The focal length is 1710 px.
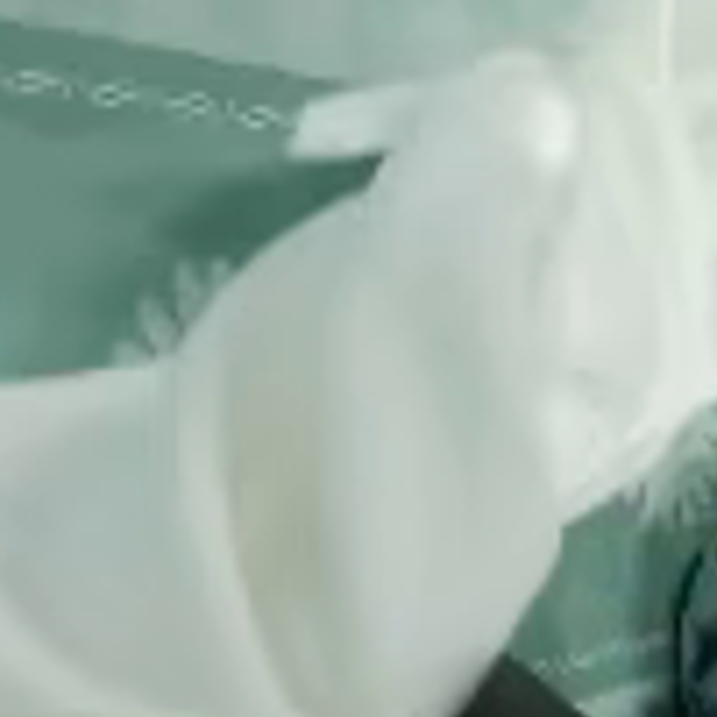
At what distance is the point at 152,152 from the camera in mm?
586

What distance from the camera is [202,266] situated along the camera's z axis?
59.9 cm

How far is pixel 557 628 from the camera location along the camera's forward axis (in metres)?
0.754

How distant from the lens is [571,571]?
769 mm

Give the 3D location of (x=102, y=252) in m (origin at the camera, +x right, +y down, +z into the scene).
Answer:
(-0.084, -0.035, 0.564)

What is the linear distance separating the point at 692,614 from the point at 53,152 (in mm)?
439

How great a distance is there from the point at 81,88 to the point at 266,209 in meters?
0.091

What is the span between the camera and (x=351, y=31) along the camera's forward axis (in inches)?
26.57

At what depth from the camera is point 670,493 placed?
84.3 cm

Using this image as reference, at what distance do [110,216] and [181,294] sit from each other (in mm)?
39

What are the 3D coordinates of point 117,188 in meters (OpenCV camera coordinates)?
(-0.080, -0.057, 0.572)

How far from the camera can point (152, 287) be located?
57.8 centimetres

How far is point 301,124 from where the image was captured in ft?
2.082

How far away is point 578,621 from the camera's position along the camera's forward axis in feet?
2.521

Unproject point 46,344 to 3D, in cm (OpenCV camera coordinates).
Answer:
(-9.8, -0.4, 54.0)
